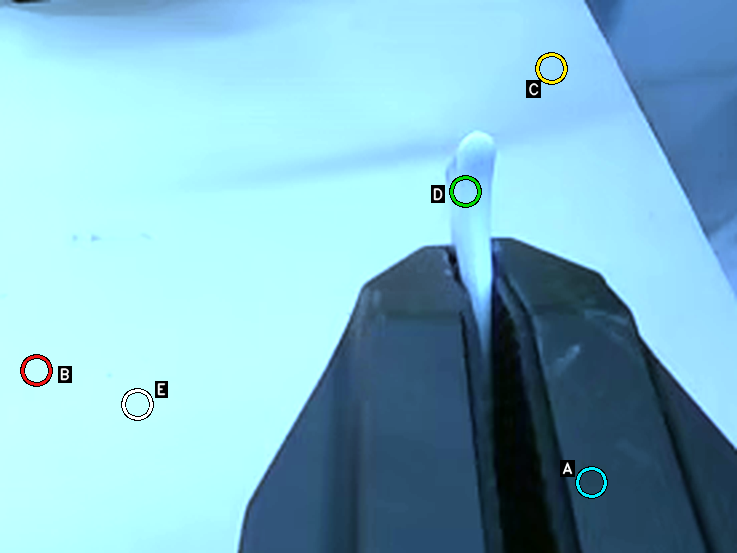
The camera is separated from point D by 91 mm.
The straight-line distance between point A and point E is 165 mm.
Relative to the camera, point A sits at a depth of 66 mm.
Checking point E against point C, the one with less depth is point E.
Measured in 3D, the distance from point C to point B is 157 mm.
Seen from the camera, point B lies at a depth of 225 mm.
